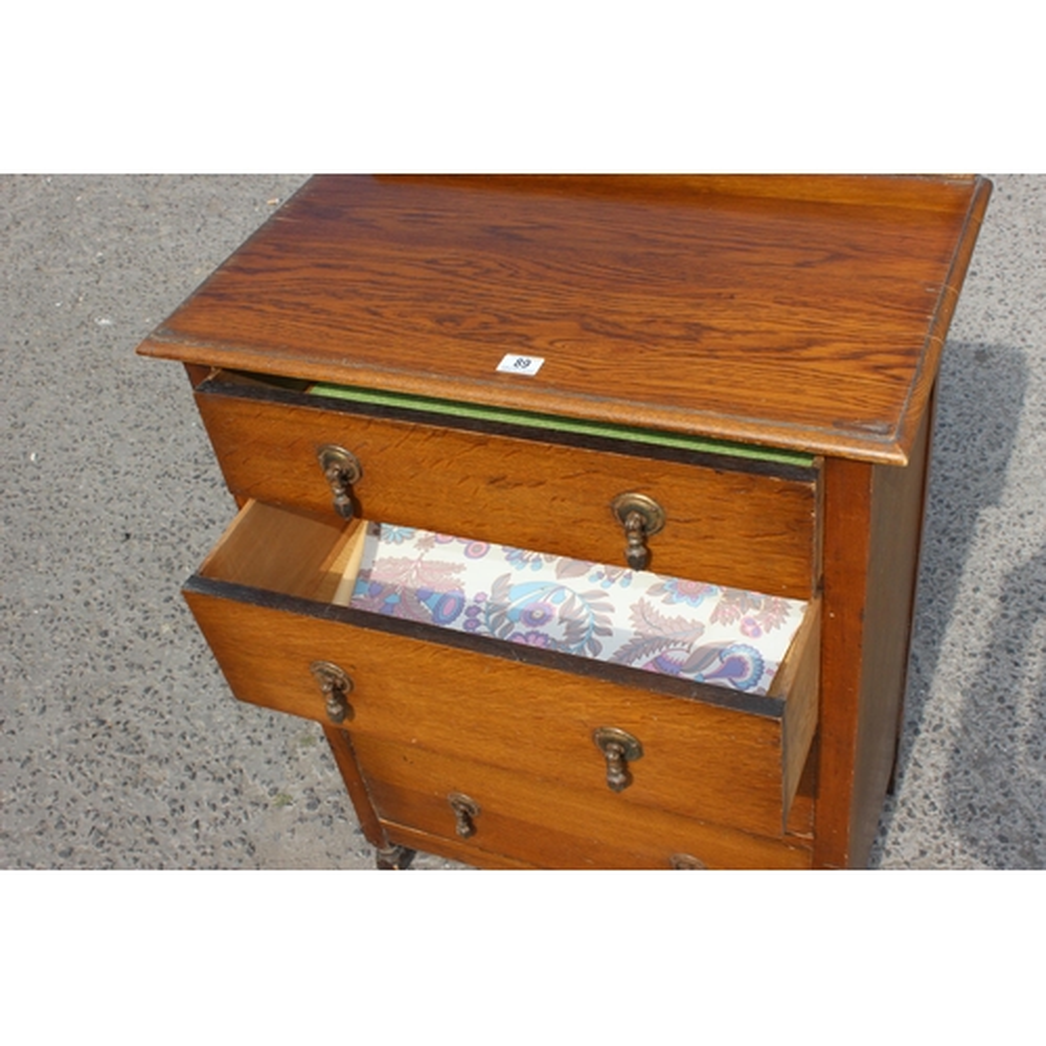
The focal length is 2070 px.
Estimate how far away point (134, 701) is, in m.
2.982
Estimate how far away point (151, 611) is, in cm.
313.0
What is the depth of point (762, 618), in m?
2.303
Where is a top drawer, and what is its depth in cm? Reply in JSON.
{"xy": [524, 486], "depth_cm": 208.2}
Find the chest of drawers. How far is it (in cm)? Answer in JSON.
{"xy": [586, 459], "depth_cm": 201.7}
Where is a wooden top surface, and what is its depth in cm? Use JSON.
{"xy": [611, 296], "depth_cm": 213.7}
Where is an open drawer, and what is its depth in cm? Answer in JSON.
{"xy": [492, 685], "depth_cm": 211.0}
